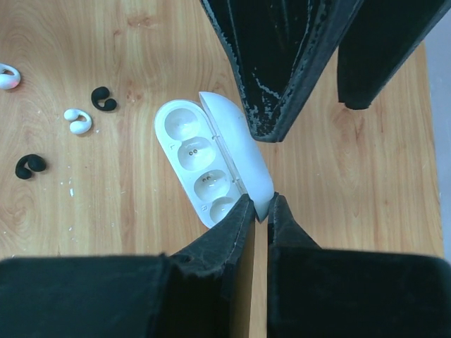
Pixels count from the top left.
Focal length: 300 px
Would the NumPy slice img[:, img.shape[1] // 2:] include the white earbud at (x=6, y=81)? no
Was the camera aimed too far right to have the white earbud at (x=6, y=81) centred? yes
